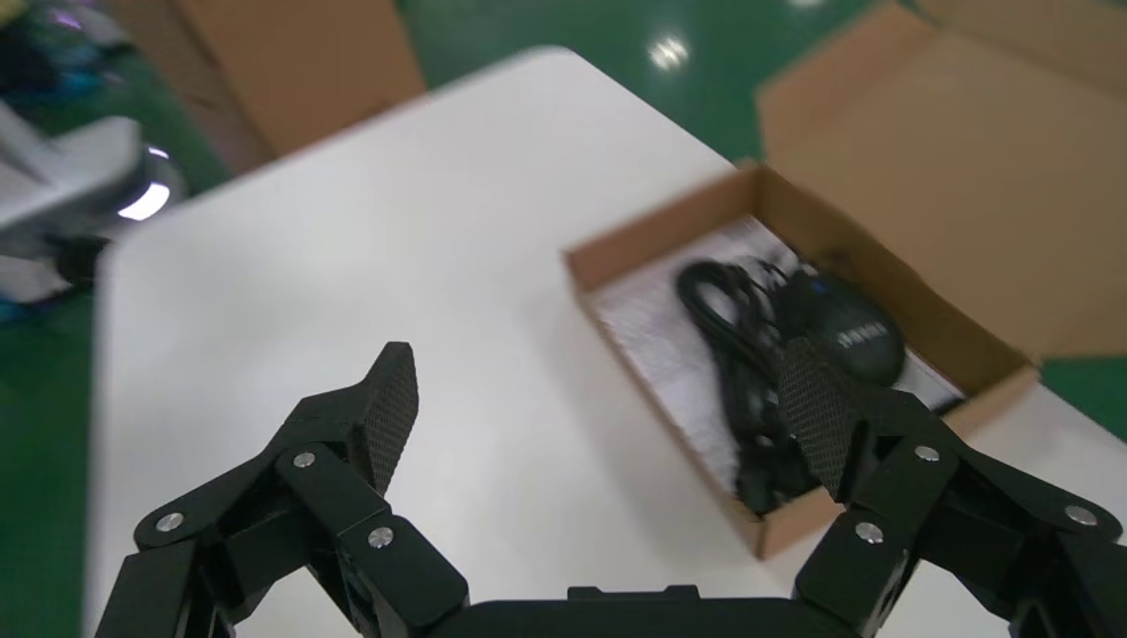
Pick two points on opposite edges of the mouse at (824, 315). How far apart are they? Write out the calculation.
True size ≈ 8.7 cm
Endpoints: (775, 290), (905, 357)
Apparent size = √((905 − 775)² + (357 − 290)²) = 146 px
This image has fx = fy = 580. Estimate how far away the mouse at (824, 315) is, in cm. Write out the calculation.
Distance from the camera = focal length × true size / apparent size = 580 × 8.7 / 146 = 34.6 cm
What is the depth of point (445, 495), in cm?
38.9
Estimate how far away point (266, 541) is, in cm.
9.5
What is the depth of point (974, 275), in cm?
33.6
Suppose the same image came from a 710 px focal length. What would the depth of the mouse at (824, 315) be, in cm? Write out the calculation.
Distance from the camera = focal length × true size / apparent size = 710 × 8.7 / 146 = 42.3 cm
